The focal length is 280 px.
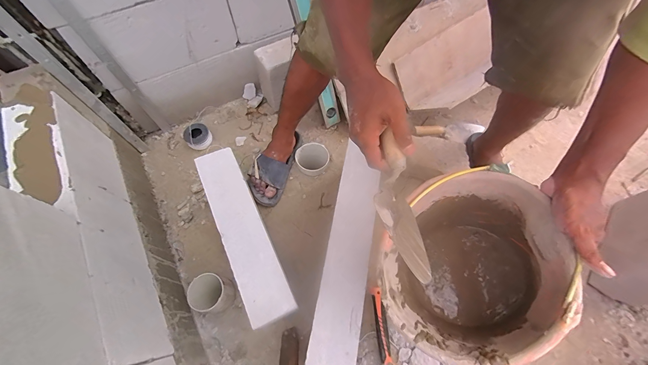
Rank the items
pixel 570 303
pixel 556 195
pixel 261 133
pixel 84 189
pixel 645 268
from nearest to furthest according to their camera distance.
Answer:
pixel 570 303, pixel 556 195, pixel 84 189, pixel 645 268, pixel 261 133

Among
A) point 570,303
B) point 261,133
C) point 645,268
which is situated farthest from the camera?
point 261,133

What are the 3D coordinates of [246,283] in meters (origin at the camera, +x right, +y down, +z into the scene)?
(-0.171, 0.221, 0.612)

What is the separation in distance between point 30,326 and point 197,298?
15.38 inches

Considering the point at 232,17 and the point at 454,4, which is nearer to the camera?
the point at 232,17

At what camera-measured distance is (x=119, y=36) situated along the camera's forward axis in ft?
2.374

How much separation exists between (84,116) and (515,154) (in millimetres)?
1376

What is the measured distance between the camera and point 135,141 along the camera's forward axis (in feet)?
3.113

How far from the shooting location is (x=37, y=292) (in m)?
0.355

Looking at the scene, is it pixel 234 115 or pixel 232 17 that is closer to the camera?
pixel 232 17

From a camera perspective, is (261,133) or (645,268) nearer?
(645,268)

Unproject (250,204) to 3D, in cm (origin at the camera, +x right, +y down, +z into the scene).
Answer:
(-18.8, 5.6, 71.3)

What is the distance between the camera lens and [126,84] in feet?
2.713

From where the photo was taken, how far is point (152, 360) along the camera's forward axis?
506 millimetres

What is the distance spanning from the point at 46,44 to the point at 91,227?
20.03 inches

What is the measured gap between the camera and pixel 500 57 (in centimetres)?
59.7

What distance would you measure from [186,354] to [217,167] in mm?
440

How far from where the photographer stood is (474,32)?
42.42 inches

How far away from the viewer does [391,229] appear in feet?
1.269

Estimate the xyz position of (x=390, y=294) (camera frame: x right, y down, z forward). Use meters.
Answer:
(0.118, 0.199, 0.496)

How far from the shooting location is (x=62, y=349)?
13.79 inches

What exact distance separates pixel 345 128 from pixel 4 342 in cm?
93.9

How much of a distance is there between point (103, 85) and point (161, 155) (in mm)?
270
